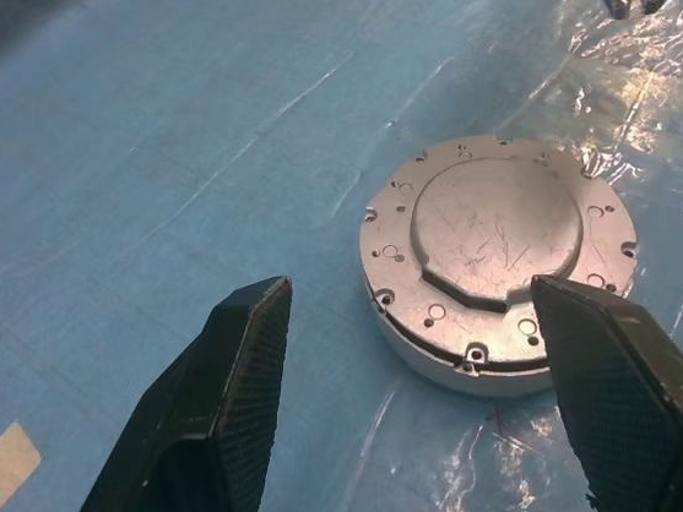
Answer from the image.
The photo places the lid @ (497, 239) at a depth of 6 in.
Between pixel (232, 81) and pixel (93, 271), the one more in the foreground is pixel (93, 271).
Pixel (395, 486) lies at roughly 6 in from the camera.
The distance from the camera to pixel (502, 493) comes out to 6 in.
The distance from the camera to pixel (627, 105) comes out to 9 in.
